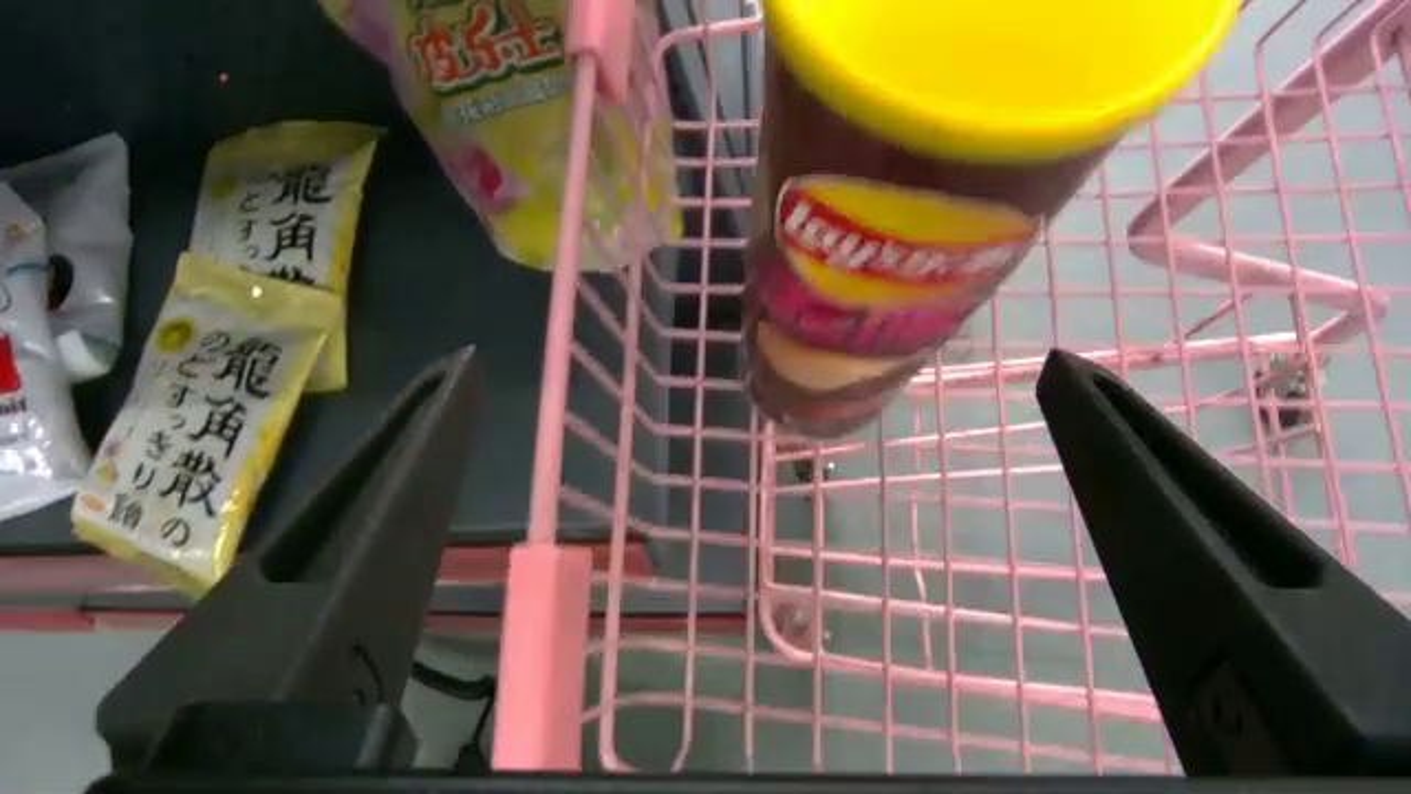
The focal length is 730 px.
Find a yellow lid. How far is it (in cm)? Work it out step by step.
Position in the image: (997, 80)
Edges: (801, 80), (1189, 80)
Span in the image = 1189 - 801 = 388 px
Real span ≈ 5.7 cm
Depth = focal length · real span / span in the image = 730 · 5.7 / 388 = 10.7 cm
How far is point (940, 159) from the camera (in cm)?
11.4
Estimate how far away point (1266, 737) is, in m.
0.07
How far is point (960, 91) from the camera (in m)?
0.11
